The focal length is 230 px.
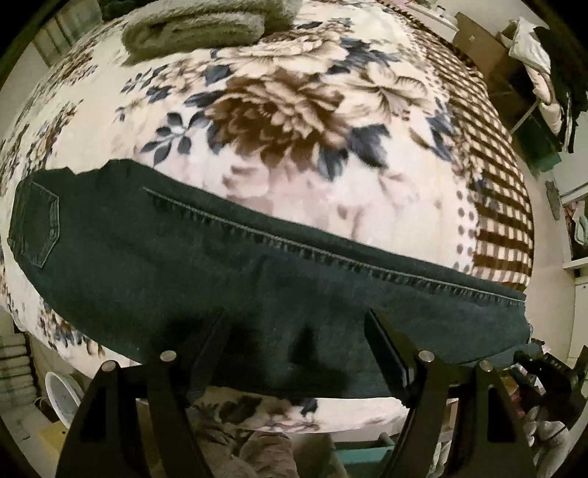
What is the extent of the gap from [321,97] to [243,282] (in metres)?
0.23

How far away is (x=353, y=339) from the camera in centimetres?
19.8

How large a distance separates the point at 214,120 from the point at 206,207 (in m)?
0.11

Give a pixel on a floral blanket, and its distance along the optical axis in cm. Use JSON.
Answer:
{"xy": [294, 121], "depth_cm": 22.3}

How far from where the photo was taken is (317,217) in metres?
0.21

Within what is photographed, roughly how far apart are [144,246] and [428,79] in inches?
18.77

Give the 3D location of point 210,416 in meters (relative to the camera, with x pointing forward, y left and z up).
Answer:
(0.201, 0.103, -0.197)

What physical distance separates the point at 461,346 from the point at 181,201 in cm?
34.9

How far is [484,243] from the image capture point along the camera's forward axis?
227 millimetres

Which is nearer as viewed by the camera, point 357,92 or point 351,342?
point 351,342

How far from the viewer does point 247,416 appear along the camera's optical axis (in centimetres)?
20.4

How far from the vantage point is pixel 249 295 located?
0.20m

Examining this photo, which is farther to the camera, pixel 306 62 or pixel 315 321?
pixel 306 62

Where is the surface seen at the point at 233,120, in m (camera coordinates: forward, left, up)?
(0.220, 0.073, 0.150)

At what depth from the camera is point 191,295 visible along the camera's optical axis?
191mm

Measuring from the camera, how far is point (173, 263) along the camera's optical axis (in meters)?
0.20

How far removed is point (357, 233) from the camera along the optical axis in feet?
0.71

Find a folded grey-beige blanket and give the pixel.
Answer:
[198, 26]
